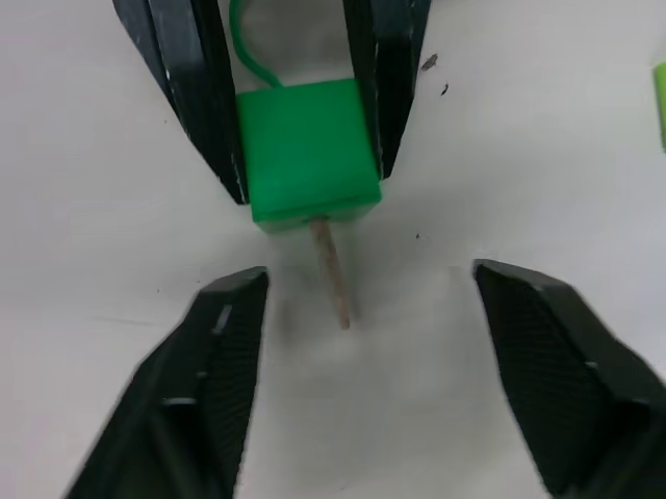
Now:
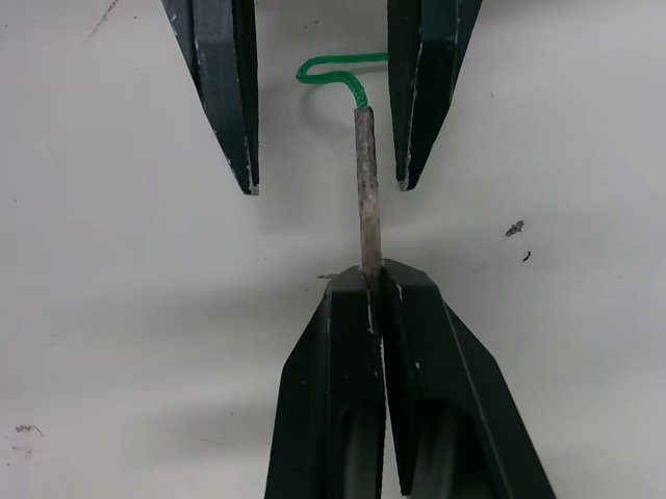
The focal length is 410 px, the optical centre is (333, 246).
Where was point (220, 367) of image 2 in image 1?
[133, 247]
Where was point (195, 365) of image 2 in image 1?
[105, 249]
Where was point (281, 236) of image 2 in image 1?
hidden
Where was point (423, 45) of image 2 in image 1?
on the gripper
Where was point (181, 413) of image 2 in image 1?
[98, 301]
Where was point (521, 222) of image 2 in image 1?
[435, 56]
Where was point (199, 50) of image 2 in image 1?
on the gripper
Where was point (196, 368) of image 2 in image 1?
[107, 252]
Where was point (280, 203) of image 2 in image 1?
hidden
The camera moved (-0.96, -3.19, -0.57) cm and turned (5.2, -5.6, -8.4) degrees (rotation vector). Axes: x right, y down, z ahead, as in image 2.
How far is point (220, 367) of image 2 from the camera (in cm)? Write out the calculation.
Same point in image 1: (133, 247)
Lens distortion: small
Without the rotation = (133, 247) rotated by (-5.2, 5.6, 8.4) degrees = (179, 258)
Parallax in y = 258 − 367 = -109 px
Pixels from centre = 258 − 246 = 12 px
Depth = (focal length × move down − pixels from centre × move ahead) ÷ parallax = (410 × (-3.19) − 12 × (-0.57)) ÷ (-109) = (-1307.9 − (-6.84)) ÷ (-109) = -1301.06 ÷ (-109) = 11.9 cm
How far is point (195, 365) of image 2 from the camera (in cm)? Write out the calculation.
Same point in image 1: (105, 249)
Lens distortion: small
Without the rotation = (105, 249) rotated by (-5.2, 5.6, 8.4) degrees = (154, 256)
Parallax in y = 256 − 365 = -109 px
Pixels from centre = 256 − 246 = 10 px
Depth = (focal length × move down − pixels from centre × move ahead) ÷ parallax = (410 × (-3.19) − 10 × (-0.57)) ÷ (-109) = (-1307.9 − (-5.7)) ÷ (-109) = -1302.2 ÷ (-109) = 11.9 cm
